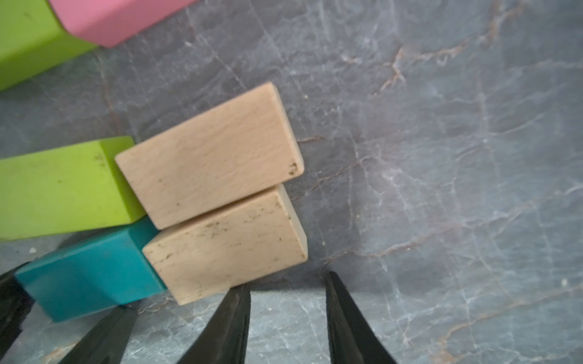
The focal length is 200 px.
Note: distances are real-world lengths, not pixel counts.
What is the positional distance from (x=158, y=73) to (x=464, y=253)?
0.467 feet

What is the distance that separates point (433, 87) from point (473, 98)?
15 millimetres

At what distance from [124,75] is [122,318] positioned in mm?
107

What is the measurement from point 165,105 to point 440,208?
11.6cm

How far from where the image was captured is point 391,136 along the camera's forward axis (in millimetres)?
77

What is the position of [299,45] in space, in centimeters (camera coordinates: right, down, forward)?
(0.4, -4.2, 7.0)

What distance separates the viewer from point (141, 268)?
8.3cm

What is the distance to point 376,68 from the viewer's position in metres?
0.07

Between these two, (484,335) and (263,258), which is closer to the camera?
(263,258)

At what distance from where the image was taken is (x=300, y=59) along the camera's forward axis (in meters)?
0.07

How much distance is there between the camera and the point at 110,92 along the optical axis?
0.08 meters

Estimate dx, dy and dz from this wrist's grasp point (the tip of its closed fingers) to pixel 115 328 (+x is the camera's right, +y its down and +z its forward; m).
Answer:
(-0.083, 0.018, 0.004)

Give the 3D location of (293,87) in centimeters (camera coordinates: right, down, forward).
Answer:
(0.2, -3.0, 7.4)

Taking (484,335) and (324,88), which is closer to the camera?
(324,88)

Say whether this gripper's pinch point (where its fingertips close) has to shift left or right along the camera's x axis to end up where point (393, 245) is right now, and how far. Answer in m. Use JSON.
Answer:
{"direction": "right", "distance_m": 0.047}

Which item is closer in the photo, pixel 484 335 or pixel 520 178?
pixel 520 178

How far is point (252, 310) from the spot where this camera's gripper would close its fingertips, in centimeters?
2.5

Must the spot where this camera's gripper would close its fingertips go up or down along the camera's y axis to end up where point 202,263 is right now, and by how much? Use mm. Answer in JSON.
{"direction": "up", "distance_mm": 19}

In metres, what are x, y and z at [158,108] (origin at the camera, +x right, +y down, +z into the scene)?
(-0.050, -0.025, 0.079)

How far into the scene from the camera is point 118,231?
0.08 metres

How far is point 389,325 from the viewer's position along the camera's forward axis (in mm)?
102

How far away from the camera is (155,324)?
0.365ft

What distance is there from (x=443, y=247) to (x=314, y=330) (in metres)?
0.07

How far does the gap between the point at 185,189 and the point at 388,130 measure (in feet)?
0.25

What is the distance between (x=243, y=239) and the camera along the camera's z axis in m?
0.08
